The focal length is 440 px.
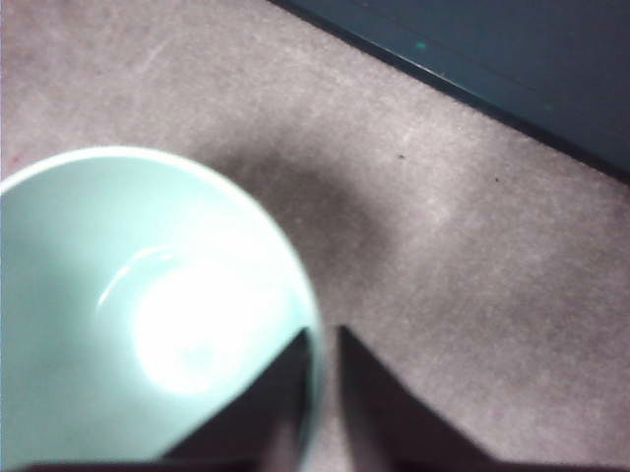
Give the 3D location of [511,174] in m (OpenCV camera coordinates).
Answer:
(0.066, -0.021, 0.156)

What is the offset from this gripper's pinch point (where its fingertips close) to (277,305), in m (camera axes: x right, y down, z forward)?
(-0.017, -0.005, 0.031)

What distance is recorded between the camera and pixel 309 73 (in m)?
0.171

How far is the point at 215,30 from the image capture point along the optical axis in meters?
0.179

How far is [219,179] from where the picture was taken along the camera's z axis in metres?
0.119

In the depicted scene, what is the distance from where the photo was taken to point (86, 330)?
165 millimetres

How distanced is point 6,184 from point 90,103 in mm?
73

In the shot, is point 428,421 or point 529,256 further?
point 529,256

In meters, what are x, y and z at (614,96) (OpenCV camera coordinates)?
(0.098, -0.047, 0.150)

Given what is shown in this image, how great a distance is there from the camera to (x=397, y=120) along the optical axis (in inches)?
6.47

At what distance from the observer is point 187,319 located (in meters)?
0.169

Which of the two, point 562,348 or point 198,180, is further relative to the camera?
point 562,348

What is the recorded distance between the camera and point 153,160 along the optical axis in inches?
4.77

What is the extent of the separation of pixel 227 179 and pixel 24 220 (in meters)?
0.068

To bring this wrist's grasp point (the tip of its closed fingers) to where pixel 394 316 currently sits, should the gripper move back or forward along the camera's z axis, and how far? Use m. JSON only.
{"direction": "forward", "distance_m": 0.035}

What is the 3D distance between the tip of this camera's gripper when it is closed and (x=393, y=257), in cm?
4.9

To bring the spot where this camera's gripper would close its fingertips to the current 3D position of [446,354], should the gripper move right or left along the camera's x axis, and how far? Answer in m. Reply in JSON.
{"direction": "right", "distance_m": 0.042}

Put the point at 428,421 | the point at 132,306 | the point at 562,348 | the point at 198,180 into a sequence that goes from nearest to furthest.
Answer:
1. the point at 428,421
2. the point at 198,180
3. the point at 562,348
4. the point at 132,306

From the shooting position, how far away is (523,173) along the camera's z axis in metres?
0.156

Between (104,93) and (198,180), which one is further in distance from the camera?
(104,93)

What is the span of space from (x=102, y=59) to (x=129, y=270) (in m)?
0.090

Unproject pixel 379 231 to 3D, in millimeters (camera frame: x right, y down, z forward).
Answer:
(21, -1, 162)

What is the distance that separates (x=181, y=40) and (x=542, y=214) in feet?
0.504

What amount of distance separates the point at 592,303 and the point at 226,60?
0.526ft

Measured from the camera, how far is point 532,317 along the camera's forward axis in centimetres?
15.2

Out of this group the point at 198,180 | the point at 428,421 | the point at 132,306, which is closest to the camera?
the point at 428,421
